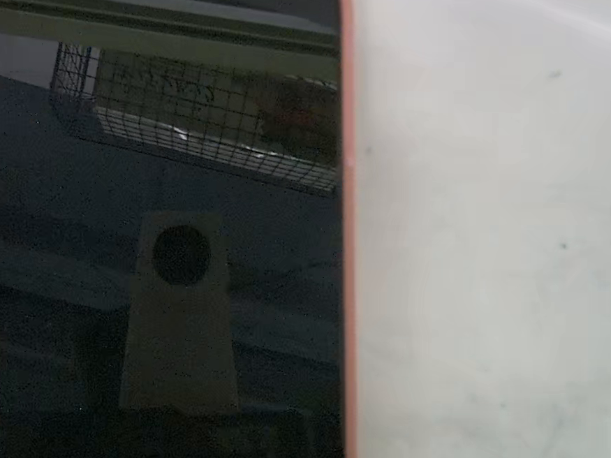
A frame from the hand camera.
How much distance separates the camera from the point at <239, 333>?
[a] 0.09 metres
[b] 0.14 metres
a

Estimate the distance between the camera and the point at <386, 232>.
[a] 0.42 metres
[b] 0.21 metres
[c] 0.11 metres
c

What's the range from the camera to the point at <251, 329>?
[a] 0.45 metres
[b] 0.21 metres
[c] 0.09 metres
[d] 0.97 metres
c

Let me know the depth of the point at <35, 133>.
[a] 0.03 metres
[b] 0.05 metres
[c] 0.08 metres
c

